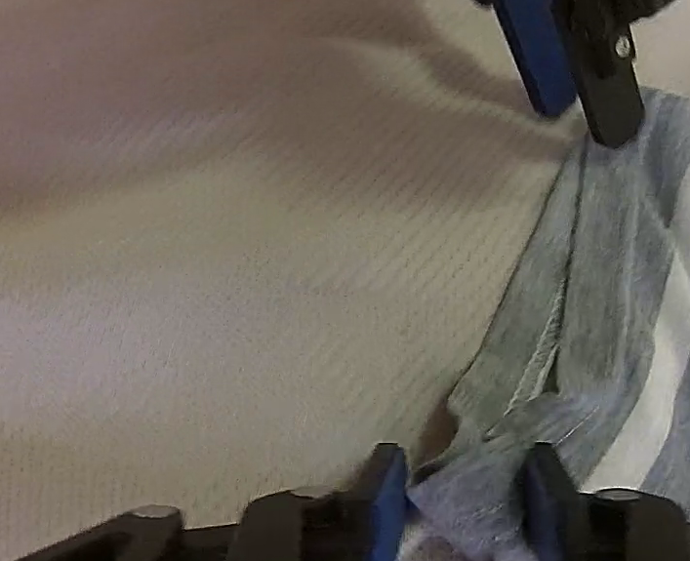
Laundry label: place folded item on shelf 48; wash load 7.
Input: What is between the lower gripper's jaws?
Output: A bunched part of the grey cloth is between the lower jaws.
Input: How far is the spot at [563, 198] away from the spot at [44, 314] in cm?
Output: Around 13.4 cm.
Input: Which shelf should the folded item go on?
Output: Shelf 48
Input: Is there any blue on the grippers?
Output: Yes, the grippers have blue parts.
Input: From the spot at [49, 112], how far is the spot at [28, 268] in cm?
Output: roughly 4.8 cm
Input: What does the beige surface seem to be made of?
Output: Textured woven fabric
Input: Depth to the spot at [356, 20], please. (Unit: cm)
Output: The camera is 21.2 cm from the spot at [356, 20].
